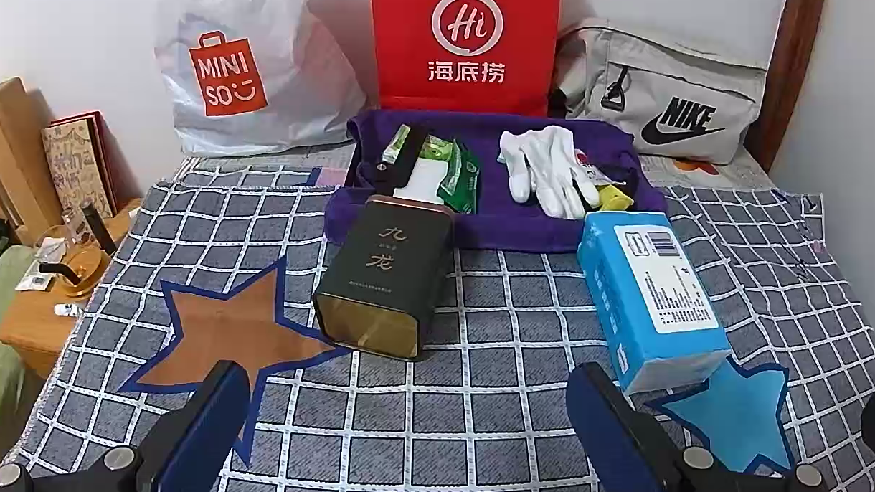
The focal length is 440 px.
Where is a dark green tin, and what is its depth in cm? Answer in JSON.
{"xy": [387, 277], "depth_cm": 31.6}
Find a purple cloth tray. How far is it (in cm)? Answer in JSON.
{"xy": [488, 236], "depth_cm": 41.0}
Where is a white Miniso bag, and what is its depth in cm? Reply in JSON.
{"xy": [242, 34], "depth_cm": 40.6}
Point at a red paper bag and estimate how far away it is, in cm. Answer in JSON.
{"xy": [465, 16], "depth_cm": 47.0}
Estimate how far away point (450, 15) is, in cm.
47.1
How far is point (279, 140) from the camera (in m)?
0.521
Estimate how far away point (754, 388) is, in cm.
28.5
